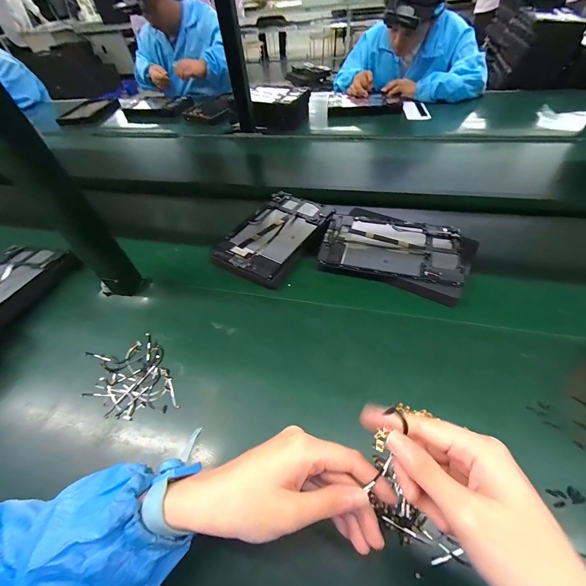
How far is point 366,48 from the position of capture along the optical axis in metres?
1.061

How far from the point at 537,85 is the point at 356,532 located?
144.1 cm

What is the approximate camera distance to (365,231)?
0.541 meters

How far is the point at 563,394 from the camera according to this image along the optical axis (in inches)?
14.73

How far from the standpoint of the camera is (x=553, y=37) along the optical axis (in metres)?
0.891

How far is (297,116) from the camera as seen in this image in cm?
93.9

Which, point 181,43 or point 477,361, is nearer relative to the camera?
point 477,361

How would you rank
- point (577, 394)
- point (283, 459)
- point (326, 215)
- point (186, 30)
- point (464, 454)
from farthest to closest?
point (186, 30) → point (326, 215) → point (577, 394) → point (283, 459) → point (464, 454)

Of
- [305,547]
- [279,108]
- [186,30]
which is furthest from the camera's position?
[186,30]

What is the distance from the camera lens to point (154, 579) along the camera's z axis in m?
0.219

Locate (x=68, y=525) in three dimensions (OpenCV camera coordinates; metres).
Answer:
(-0.160, 0.166, 0.199)

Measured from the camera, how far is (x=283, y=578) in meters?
0.274

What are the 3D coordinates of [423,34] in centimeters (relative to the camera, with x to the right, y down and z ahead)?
(42.9, -84.9, 91.7)

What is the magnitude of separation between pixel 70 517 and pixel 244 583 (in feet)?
0.592

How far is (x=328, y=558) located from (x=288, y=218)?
1.729 ft

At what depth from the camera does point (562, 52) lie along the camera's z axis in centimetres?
91.2

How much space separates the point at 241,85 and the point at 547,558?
1071 mm

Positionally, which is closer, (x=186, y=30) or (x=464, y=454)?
(x=464, y=454)

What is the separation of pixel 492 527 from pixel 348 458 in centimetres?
8.2

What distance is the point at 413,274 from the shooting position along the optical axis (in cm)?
46.3

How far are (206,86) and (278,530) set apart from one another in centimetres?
158.2

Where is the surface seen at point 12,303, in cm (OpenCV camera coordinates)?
(-49.3, 1.9, 49.1)

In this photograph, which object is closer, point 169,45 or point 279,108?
point 279,108
